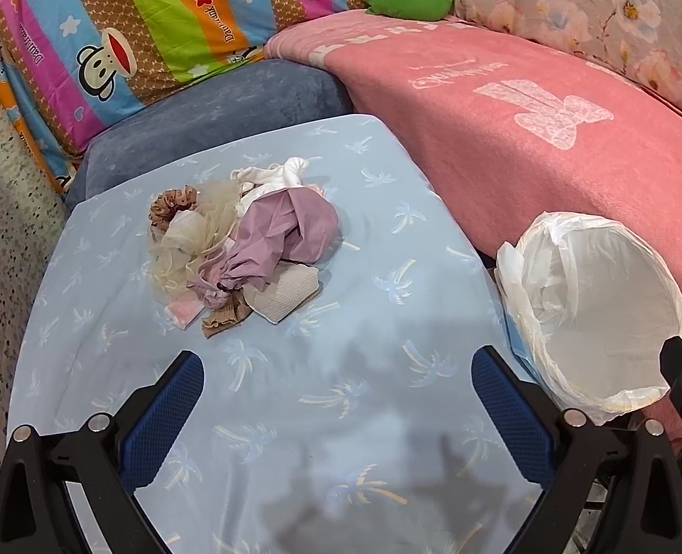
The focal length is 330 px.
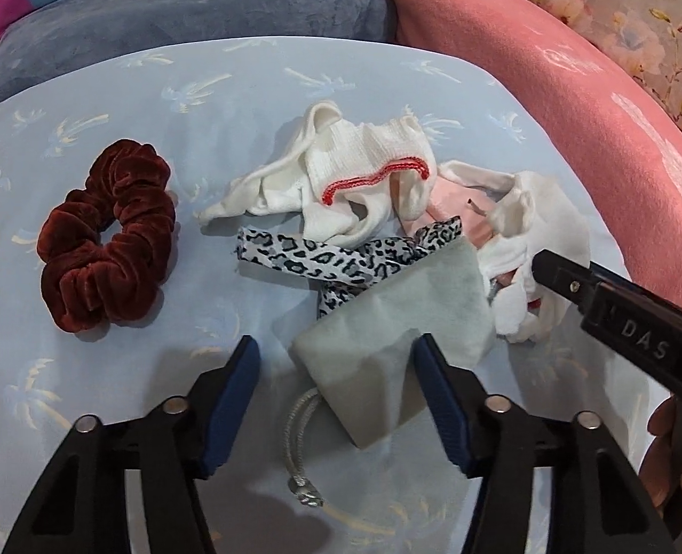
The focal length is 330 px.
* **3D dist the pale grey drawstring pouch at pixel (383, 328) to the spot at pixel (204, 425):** 68 millimeters
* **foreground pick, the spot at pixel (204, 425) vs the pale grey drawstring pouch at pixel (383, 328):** the spot at pixel (204, 425)
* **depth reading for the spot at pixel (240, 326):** 126 millimeters
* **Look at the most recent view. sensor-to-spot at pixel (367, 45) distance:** 254 millimeters
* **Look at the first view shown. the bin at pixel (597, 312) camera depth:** 386 millimeters
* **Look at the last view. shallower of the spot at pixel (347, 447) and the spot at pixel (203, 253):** the spot at pixel (347, 447)
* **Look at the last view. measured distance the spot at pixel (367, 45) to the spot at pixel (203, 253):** 254 millimeters
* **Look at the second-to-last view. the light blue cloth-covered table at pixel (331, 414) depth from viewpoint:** 257 millimeters
